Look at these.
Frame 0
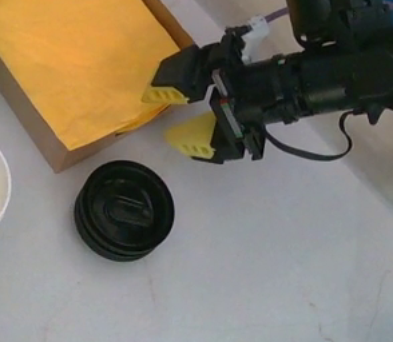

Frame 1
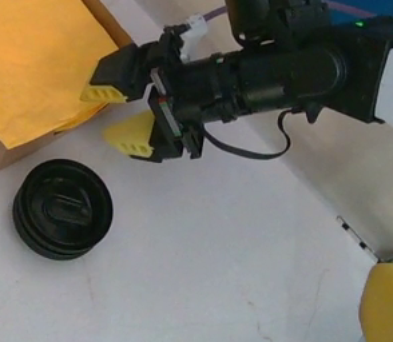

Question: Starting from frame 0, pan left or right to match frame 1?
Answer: right

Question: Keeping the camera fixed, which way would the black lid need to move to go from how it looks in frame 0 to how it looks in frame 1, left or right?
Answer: left

